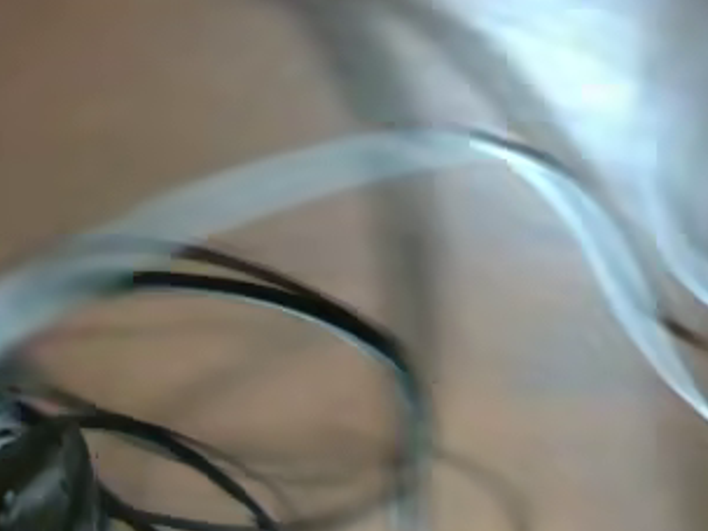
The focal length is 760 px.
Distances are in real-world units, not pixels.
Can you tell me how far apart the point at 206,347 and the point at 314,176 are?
75 millimetres

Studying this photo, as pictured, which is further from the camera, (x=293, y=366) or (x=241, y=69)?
(x=293, y=366)

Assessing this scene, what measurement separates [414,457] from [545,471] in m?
0.037

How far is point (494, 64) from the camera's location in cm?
11.3

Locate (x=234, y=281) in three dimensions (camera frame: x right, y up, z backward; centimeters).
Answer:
(-2.6, -0.3, -17.5)

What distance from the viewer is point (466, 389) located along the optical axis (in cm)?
18.6

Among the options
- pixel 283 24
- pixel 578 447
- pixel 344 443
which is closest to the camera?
pixel 283 24

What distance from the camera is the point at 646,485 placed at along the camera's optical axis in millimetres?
202

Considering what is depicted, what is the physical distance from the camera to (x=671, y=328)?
0.150m

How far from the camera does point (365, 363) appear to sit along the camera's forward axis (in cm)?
18.8

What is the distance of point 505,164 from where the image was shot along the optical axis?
0.128 m

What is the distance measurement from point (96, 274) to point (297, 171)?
69mm

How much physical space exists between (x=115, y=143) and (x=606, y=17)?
9.4 centimetres

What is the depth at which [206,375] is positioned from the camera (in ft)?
0.693

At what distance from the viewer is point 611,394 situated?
0.567 feet

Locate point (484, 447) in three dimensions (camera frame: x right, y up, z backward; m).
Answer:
(0.036, -0.049, -0.206)

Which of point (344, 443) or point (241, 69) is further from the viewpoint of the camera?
point (344, 443)
